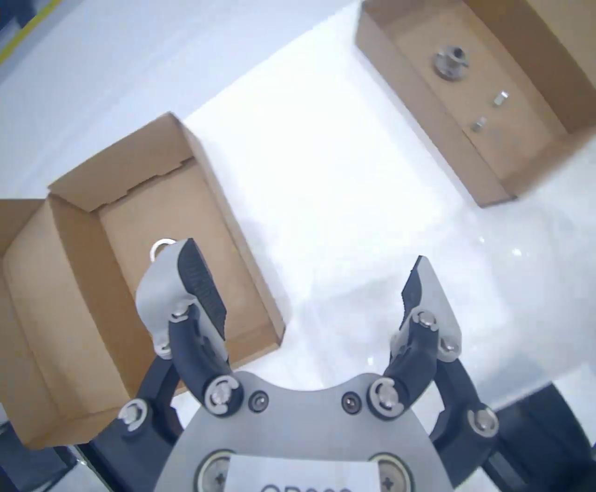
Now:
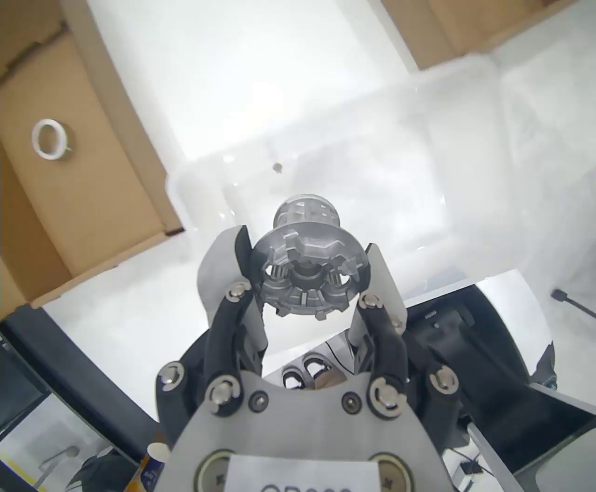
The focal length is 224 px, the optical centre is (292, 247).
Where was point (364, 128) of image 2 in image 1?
[431, 244]
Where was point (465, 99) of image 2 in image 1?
[514, 219]
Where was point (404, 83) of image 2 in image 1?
[461, 208]
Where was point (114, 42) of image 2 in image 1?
[226, 179]
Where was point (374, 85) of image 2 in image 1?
[437, 211]
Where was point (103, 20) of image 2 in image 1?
[218, 162]
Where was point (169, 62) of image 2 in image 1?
[271, 197]
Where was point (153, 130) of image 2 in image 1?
[255, 247]
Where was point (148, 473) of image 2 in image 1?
out of view
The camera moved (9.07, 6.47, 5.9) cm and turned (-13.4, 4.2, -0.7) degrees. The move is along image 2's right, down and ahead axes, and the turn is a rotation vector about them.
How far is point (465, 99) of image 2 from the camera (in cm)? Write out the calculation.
Same point in image 1: (514, 219)
Lens distortion: too large to triangulate
Depth ~ 24.3 cm
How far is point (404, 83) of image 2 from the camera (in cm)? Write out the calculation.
Same point in image 1: (461, 208)
Lens distortion: too large to triangulate
Depth ~ 24.9 cm
